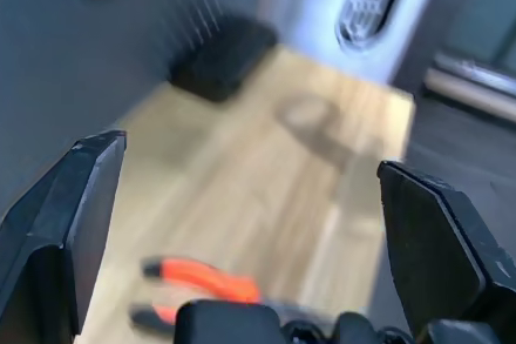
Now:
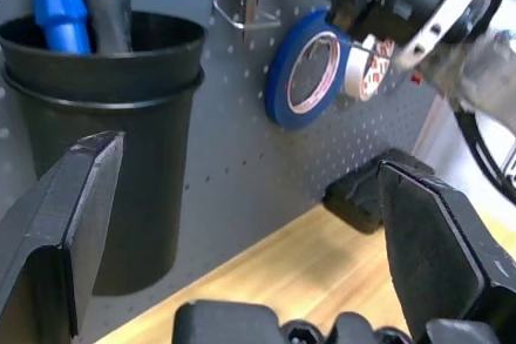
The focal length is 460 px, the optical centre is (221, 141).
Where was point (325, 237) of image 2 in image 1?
[180, 120]
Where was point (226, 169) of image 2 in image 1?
[29, 49]
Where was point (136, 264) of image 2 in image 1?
out of view
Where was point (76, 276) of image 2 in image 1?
on the gripper
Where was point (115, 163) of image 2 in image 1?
on the gripper
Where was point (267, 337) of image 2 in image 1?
on the gripper
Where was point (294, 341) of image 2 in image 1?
on the gripper
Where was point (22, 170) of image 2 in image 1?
out of view
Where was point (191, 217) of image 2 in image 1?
out of view
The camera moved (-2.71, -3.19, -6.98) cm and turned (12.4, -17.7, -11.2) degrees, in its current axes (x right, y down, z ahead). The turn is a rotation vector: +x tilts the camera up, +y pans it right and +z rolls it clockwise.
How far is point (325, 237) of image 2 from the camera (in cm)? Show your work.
Match in image 1: (180, 120)
Lens distortion: small
With the camera's turn undone = (180, 120) rotated by (-12.4, 17.7, 11.2) degrees = (319, 228)
Disparity in y = 228 − 237 = -9 px, too small to triangulate
Depth by eye ≈ 57.6 cm
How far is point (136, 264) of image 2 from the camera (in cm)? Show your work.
Match in image 1: out of view, so can't triangulate
Depth by eye ≈ 21.2 cm
